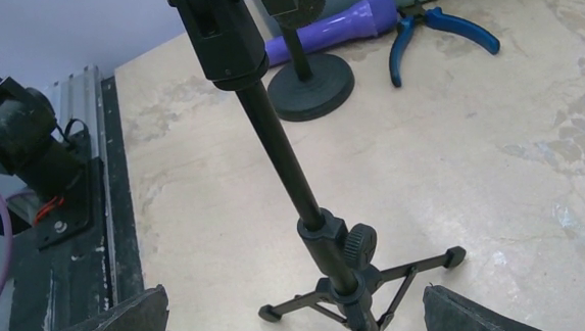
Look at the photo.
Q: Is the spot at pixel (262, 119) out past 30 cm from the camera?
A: no
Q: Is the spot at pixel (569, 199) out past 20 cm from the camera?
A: yes
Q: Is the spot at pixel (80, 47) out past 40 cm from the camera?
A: yes
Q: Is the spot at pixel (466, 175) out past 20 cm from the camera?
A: yes
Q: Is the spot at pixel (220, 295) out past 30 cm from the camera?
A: yes
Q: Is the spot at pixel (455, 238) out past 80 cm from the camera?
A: no
